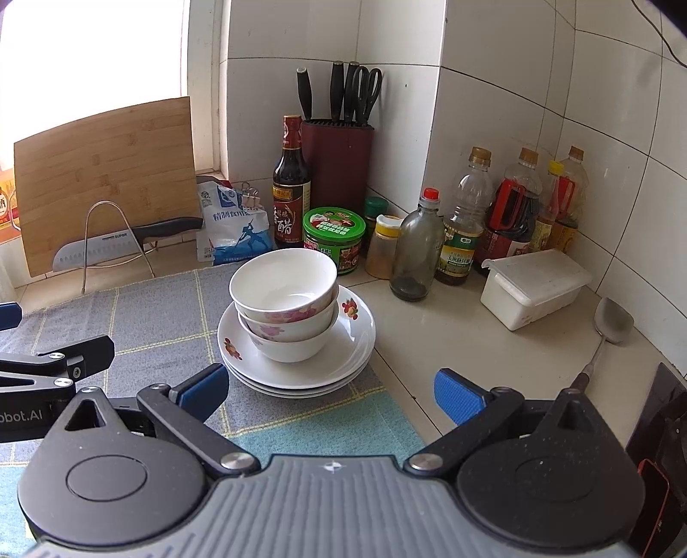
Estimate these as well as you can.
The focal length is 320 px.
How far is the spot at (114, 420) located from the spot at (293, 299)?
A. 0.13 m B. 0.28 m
B.
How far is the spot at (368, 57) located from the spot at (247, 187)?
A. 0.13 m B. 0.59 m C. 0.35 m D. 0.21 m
C.
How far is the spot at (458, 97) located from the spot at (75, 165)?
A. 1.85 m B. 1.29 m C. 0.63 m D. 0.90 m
C.
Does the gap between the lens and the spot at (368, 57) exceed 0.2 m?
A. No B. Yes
B.
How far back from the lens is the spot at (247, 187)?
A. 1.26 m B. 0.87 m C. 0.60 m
C.
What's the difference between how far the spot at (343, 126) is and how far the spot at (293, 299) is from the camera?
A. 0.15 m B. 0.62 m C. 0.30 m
A.
